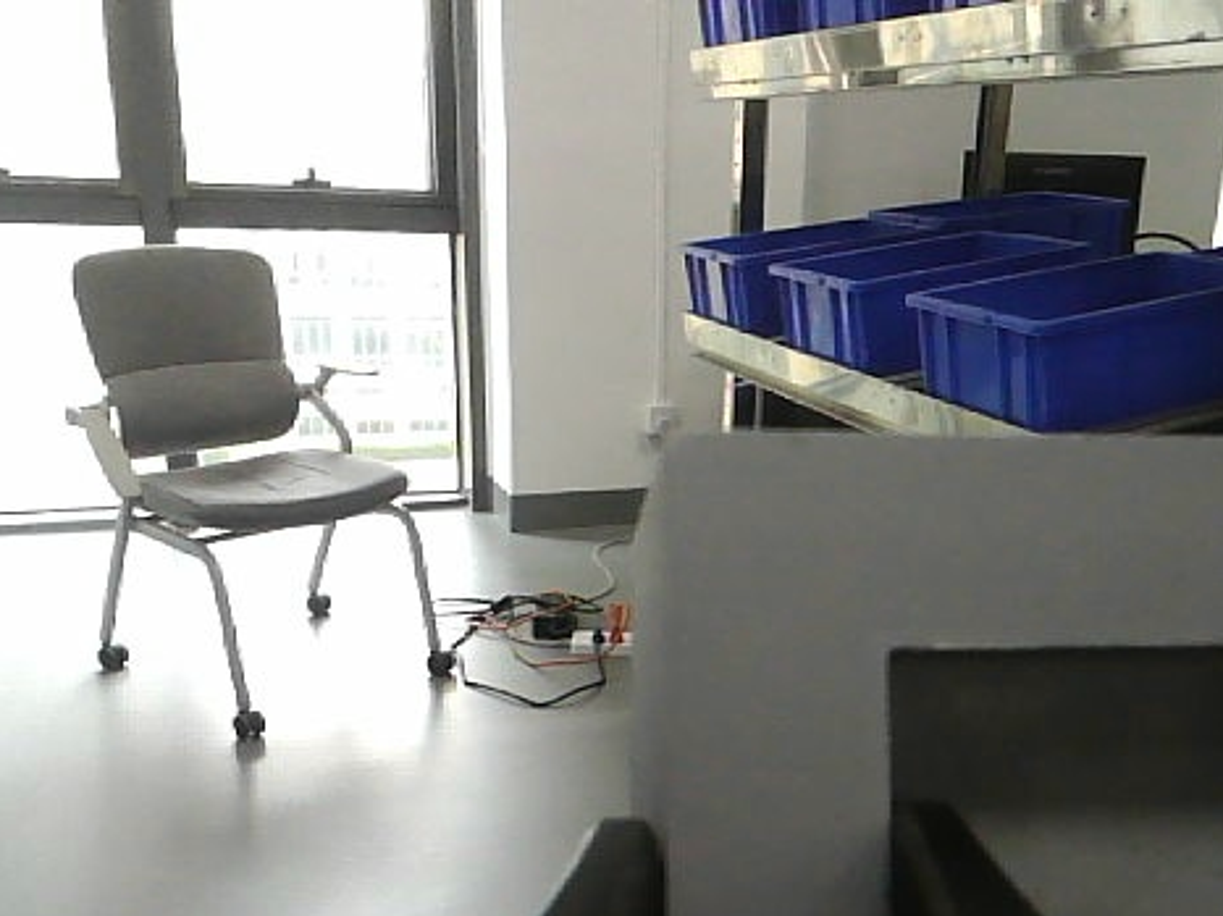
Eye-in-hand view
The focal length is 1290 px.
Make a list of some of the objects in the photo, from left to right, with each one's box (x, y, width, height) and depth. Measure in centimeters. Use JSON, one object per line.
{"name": "gray office chair", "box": [68, 247, 386, 493], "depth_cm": 268.9}
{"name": "blue plastic bin", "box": [685, 218, 234, 118], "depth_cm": 256.7}
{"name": "blue plastic bin", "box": [769, 234, 323, 141], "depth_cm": 210.4}
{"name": "blue plastic bin", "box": [869, 192, 265, 65], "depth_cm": 268.2}

